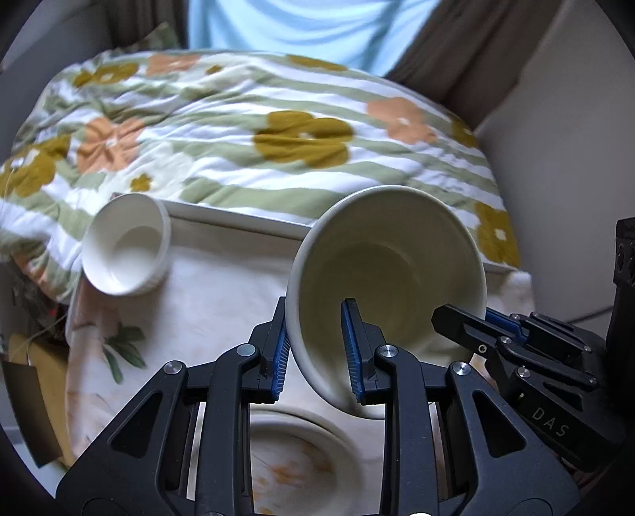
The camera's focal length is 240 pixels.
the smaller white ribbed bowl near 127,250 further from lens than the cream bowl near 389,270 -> yes
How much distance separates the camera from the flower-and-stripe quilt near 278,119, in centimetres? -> 66.3 cm
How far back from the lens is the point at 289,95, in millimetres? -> 735 mm
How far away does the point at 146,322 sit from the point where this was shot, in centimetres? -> 21.9 cm
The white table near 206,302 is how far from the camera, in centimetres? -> 25.0 cm
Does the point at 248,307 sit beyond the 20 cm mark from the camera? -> yes
